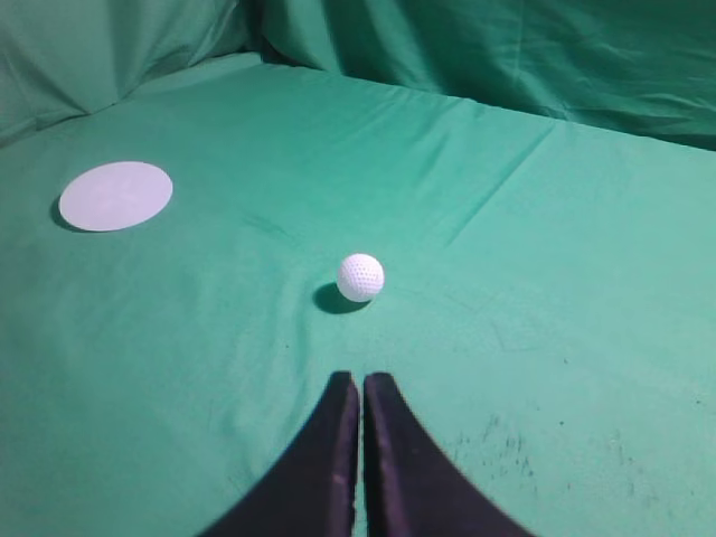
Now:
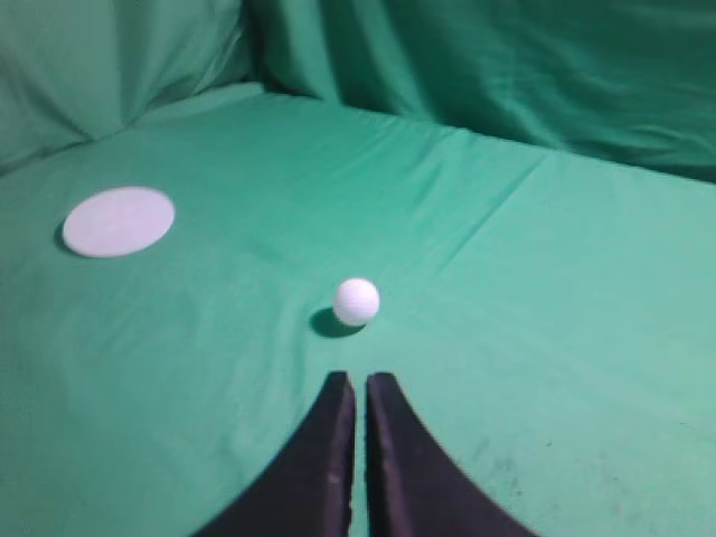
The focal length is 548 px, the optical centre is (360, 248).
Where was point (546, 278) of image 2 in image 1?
[556, 251]
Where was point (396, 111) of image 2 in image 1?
[399, 81]
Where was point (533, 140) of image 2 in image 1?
[541, 110]
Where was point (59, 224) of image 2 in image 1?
[56, 198]
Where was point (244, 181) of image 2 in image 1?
[243, 154]
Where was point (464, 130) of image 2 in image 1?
[470, 100]
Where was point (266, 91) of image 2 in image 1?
[265, 61]
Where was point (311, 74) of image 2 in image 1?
[311, 43]
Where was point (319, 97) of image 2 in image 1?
[319, 68]
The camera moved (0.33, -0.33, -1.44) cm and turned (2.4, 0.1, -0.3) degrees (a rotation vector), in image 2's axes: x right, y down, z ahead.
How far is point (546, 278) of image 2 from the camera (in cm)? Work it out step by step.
Match in image 1: (556, 251)
Lens distortion: small
Corrected for the turn = (556, 251) rotated by (-2.4, -0.1, 0.3) degrees = (555, 275)
Parallax in x = 555 - 546 = 9 px, too small to triangulate
Depth: about 49.2 cm
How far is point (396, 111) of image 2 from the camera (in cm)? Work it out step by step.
Match in image 1: (399, 81)
Lens distortion: small
Corrected for the turn = (399, 81) rotated by (-2.4, -0.1, 0.3) degrees = (398, 106)
Parallax in y = 106 - 111 = -5 px, too small to triangulate
Depth: about 80.1 cm
